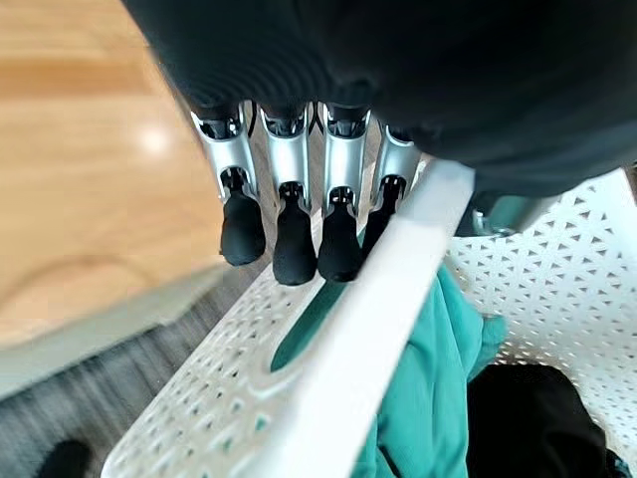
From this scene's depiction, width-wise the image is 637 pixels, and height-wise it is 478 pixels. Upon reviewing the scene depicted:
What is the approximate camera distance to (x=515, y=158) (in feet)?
0.213

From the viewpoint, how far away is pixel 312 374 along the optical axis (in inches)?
2.63

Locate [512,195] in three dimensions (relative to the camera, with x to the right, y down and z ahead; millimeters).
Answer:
(48, -16, 79)

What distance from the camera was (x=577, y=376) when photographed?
0.845 feet

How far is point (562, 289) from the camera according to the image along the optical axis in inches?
8.47

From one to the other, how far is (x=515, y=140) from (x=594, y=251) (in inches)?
7.02

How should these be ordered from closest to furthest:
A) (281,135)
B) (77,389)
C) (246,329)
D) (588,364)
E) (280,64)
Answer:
1. (280,64)
2. (281,135)
3. (246,329)
4. (588,364)
5. (77,389)

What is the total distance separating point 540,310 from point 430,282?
0.212 m

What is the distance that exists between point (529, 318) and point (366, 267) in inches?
9.15

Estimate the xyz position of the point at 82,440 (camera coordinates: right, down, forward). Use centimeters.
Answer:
(-41.2, 31.2, 52.7)

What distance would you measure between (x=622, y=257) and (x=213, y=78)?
0.743ft

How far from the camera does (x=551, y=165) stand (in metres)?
0.064

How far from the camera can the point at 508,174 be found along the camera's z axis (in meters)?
0.071

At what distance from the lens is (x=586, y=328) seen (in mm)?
225

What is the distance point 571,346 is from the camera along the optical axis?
0.242 metres

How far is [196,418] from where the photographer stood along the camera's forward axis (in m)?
0.144

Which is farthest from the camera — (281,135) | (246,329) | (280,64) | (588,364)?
(588,364)

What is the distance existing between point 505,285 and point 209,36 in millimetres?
248

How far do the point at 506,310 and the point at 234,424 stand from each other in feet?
0.741

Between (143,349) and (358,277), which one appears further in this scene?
(143,349)

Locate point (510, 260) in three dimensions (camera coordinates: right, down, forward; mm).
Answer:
(131, 2, 220)

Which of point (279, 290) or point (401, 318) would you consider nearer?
point (401, 318)

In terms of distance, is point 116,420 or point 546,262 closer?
point 546,262
